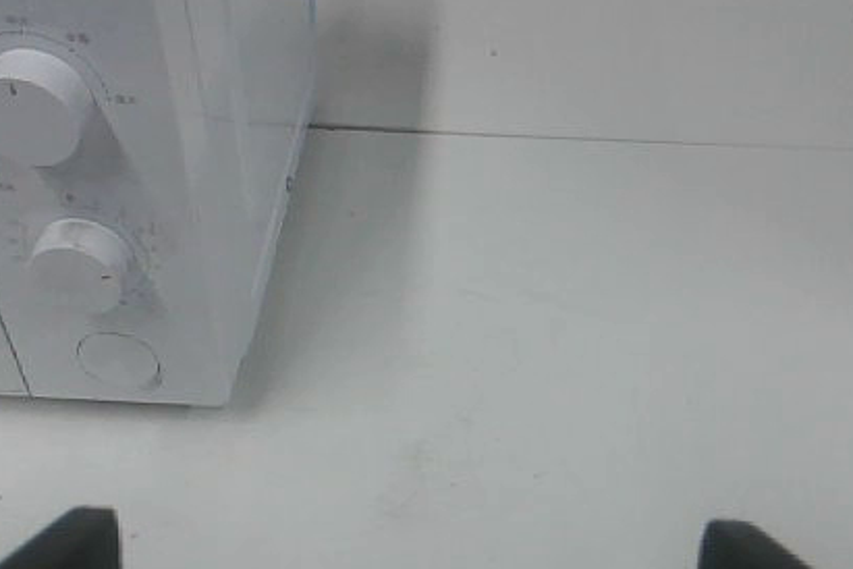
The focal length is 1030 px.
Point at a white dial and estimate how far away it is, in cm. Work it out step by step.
Position in the image: (32, 100)
Edge pixels: (6, 157), (56, 57)
Apparent size = √((56 − 6)² + (157 − 57)²) = 112 px
Real size ≈ 4.0 cm
Depth = focal length × real size ÷ apparent size = 1030 × 4.0 ÷ 112 = 36.8 cm
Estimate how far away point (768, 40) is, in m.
0.707
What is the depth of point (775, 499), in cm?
45.1
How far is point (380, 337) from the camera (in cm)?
52.0
